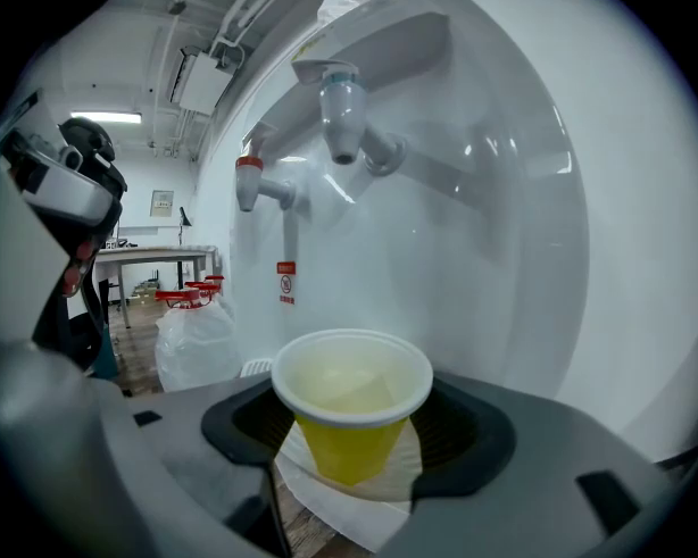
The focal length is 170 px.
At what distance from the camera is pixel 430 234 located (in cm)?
8.2

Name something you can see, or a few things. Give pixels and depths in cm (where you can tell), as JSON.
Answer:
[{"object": "red tap", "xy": [254, 181], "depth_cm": 12.2}, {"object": "white drip tray", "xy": [331, 493]}, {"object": "yellow paper cup", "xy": [351, 414]}]

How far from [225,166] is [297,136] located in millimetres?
1595

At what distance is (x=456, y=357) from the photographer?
7.6 centimetres

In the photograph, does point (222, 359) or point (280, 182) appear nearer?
point (280, 182)

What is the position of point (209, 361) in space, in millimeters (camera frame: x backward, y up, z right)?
(-323, -198, -335)

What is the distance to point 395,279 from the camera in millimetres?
97

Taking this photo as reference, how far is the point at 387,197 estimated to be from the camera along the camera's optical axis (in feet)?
0.31

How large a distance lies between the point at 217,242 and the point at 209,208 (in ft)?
1.98

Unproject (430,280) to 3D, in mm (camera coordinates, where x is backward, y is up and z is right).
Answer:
(-84, -1, 42)

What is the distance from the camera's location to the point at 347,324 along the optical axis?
0.12 m

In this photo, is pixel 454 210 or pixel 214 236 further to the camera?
pixel 214 236

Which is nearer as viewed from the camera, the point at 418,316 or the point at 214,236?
the point at 418,316

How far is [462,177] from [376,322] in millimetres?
94

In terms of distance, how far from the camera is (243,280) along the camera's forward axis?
211 mm

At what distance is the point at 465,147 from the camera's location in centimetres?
6.1

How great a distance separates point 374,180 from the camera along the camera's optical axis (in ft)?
0.33
